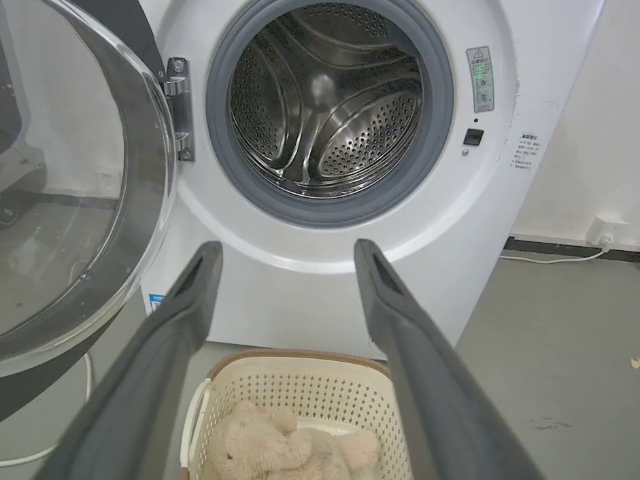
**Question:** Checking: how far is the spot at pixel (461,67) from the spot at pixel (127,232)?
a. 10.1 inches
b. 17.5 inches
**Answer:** b

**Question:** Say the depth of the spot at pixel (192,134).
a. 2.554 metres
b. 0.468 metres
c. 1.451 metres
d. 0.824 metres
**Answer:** b

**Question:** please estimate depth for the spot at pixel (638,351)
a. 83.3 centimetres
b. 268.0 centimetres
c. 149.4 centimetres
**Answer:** a

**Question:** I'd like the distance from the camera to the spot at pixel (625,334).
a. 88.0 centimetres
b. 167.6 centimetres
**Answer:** a

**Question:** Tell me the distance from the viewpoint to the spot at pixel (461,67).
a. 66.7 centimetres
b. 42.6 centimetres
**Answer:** b

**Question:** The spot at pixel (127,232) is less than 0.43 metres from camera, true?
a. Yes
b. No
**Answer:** a

